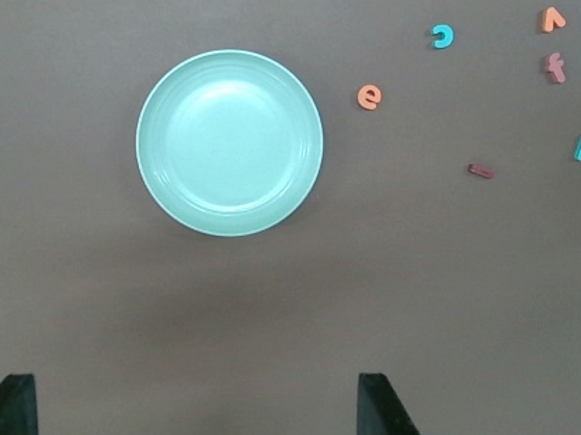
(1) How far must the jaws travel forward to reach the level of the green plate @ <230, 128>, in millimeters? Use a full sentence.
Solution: The fingertips would draw even with the green plate @ <230, 128> after a forward move of 435 mm.
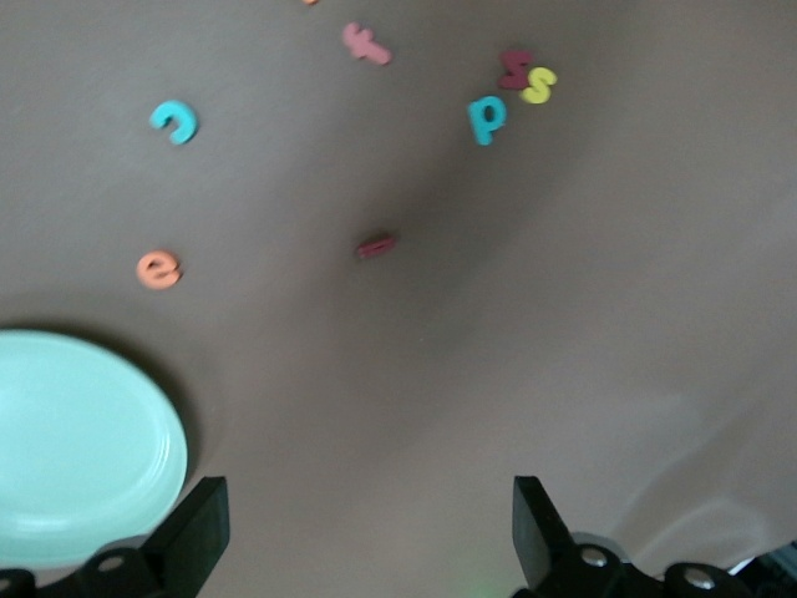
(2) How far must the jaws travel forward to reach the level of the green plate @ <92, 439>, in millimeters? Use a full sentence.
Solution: The fingertips would draw even with the green plate @ <92, 439> after a forward move of 199 mm.
